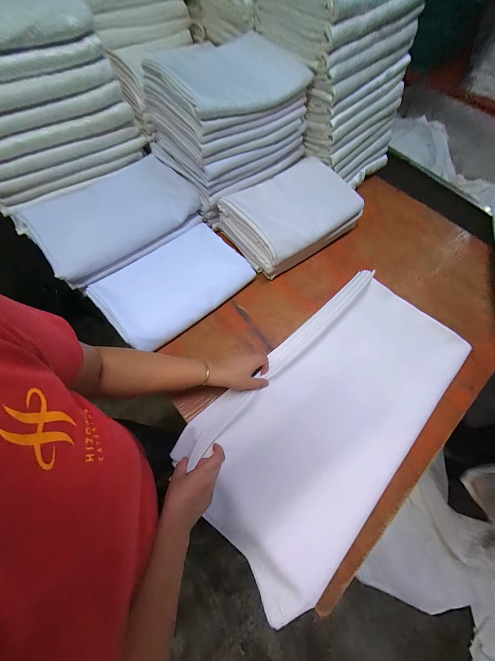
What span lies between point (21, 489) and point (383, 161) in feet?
4.215

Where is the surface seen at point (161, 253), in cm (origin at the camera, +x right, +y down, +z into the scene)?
(-23.9, -21.4, 65.0)

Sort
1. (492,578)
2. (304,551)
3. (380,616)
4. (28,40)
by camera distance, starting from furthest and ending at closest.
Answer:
(380,616) > (492,578) > (28,40) > (304,551)

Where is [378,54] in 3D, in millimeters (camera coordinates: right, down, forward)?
(365, -769, 652)

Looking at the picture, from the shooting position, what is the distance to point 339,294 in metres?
0.647

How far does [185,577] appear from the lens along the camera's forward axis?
923mm

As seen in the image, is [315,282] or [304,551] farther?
[315,282]

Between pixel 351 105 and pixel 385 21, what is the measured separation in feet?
0.555

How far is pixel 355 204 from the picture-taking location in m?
0.678

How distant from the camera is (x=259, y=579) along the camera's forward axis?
0.407 m

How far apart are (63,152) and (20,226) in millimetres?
223

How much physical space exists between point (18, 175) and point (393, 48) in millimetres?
1078

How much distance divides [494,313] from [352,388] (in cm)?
51.8

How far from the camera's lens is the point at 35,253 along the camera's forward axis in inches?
44.59

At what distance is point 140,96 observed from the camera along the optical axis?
0.618 m

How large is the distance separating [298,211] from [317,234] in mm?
87

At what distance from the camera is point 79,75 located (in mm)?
557

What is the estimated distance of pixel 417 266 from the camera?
74.3 centimetres

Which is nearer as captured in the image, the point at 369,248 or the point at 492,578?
the point at 369,248

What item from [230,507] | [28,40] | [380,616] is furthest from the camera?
[380,616]

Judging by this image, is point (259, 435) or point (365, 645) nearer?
point (259, 435)

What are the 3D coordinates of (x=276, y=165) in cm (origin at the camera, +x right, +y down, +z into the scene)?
(8.8, -50.8, 71.9)

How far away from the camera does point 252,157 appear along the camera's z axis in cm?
65.2
